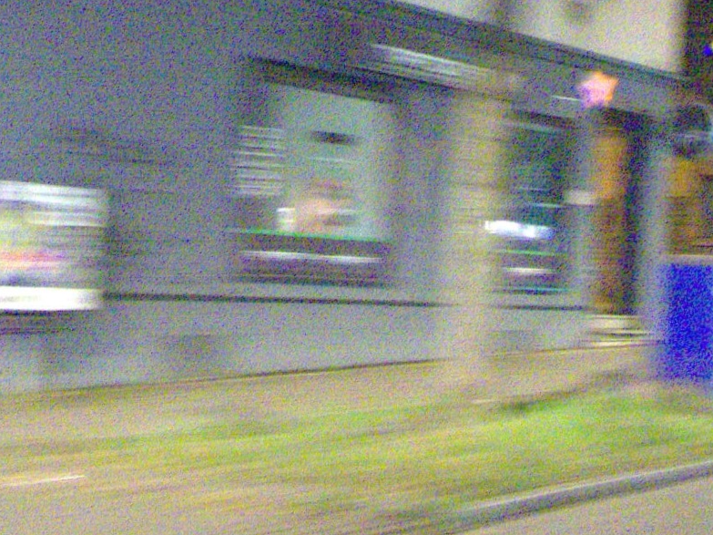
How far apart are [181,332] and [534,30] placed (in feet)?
20.6

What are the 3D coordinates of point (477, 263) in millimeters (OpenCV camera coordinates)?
(884, -29, 6961)

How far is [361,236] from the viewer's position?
34.1 feet

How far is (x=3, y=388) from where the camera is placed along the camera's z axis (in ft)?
24.0

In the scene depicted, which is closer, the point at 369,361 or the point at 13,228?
the point at 13,228

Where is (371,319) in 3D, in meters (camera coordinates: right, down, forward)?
(0.14, 0.56, 10.30)

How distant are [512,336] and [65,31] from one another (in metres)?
6.82

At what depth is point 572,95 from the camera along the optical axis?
12.6 metres

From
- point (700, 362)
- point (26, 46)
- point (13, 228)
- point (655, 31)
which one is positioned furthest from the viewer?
point (655, 31)

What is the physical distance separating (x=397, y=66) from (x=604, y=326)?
196 inches

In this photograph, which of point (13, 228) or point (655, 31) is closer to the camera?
point (13, 228)

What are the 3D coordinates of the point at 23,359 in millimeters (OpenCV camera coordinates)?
(-2933, 785, 7593)

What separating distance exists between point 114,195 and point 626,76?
8139 mm

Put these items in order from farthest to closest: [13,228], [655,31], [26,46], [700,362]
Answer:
[655,31] → [700,362] → [26,46] → [13,228]

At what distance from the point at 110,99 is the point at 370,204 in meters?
3.61

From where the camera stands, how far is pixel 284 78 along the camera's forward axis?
9.57m

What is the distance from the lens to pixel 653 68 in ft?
44.3

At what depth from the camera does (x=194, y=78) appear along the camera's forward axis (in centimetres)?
874

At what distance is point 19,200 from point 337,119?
4.31m

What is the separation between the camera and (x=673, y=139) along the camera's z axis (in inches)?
529

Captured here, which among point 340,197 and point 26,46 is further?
point 340,197

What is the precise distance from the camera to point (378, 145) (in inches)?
419

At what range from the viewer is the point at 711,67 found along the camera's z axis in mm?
19247
